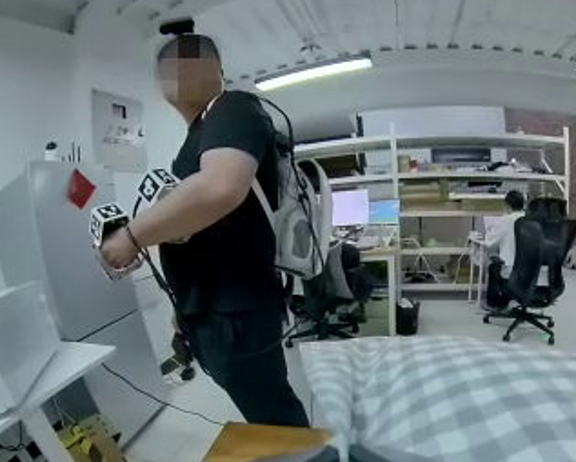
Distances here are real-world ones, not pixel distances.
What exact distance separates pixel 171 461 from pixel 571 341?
2742 millimetres

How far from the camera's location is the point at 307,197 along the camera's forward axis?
0.76 metres

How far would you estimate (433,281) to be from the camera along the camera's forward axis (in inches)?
104.95

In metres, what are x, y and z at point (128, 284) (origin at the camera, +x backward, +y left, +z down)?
(-1.399, 0.850, 0.241)

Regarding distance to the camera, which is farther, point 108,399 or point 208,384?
point 208,384

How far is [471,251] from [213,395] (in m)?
2.56

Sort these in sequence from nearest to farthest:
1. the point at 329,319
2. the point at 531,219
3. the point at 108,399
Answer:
the point at 108,399
the point at 531,219
the point at 329,319

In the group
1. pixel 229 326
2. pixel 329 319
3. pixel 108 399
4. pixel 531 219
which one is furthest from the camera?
pixel 329 319

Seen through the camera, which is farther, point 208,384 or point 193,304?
point 208,384

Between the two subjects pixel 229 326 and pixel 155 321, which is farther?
pixel 155 321

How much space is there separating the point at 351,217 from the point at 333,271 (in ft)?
3.00

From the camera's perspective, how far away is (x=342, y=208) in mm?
2599

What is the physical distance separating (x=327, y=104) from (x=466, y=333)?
3101 mm

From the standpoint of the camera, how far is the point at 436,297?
2560 mm

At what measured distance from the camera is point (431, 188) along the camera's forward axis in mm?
2595

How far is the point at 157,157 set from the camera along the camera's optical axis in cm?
223.4

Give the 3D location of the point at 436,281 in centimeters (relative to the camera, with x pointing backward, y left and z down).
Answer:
(-265.3, -157.8, 47.6)

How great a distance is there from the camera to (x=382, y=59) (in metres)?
2.91

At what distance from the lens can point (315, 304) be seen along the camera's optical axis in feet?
5.58

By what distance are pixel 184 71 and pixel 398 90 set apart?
318.2cm

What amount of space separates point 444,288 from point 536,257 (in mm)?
1148

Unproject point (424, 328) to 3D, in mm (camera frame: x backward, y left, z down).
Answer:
(-1939, -1086, 745)

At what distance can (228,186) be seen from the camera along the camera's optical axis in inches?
21.23
